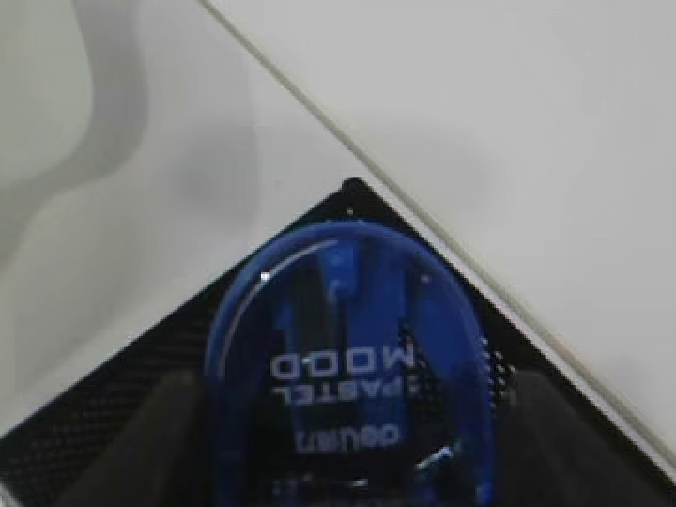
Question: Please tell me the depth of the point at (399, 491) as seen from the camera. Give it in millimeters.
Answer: 119 millimeters.

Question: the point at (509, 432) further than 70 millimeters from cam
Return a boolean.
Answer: True

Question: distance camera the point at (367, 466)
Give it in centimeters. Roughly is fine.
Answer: 12 centimeters.

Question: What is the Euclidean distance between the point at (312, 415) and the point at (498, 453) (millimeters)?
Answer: 24 millimeters.

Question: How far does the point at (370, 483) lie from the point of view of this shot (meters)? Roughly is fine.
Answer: 0.12 meters.

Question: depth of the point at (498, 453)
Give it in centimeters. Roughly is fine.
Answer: 11 centimeters.

